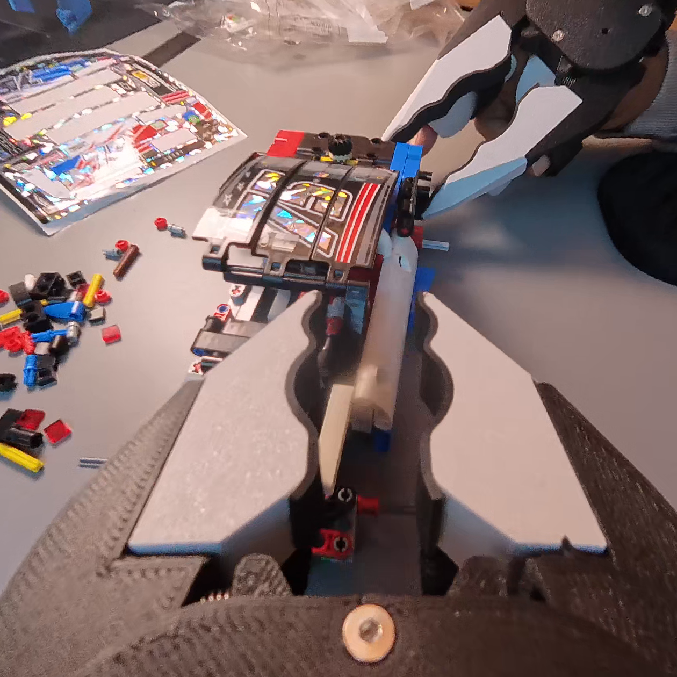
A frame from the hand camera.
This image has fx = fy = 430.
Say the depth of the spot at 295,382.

3.8 inches.

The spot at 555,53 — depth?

9.0 inches.

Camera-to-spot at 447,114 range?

10.3 inches.

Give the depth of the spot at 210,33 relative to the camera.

17.9 inches.

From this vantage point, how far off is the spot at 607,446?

3.0 inches.

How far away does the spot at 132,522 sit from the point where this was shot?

2.7 inches.

